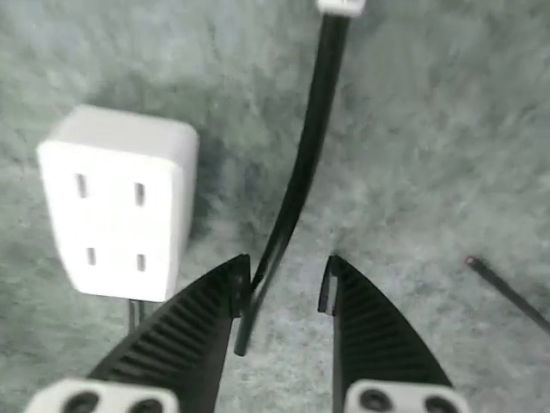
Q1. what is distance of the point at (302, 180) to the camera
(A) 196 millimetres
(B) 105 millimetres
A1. (B)

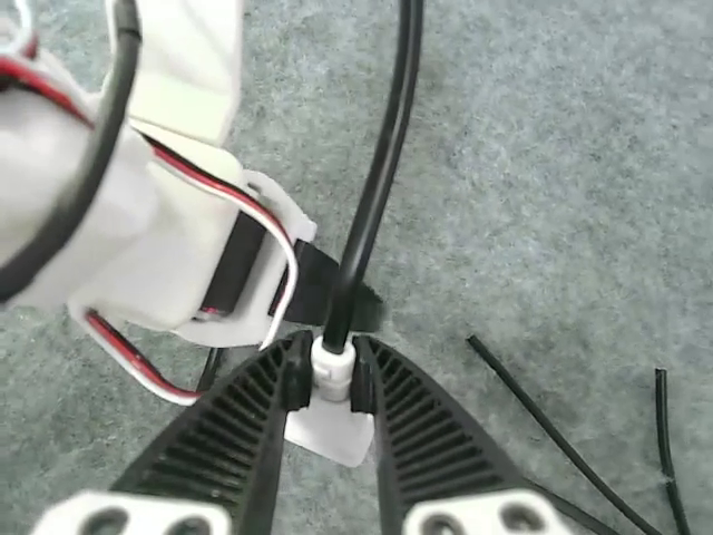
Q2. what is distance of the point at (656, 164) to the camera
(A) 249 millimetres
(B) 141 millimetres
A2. (A)

